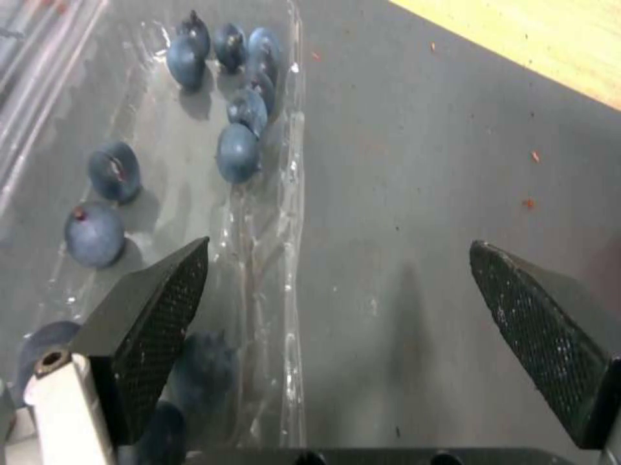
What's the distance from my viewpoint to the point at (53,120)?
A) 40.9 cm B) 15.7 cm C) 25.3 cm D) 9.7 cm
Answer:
B
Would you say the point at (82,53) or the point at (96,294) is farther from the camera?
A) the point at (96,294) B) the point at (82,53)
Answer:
B
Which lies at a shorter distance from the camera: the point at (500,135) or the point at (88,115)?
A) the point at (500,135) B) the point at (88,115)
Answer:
B
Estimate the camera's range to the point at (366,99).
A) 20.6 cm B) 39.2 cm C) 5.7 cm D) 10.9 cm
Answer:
A
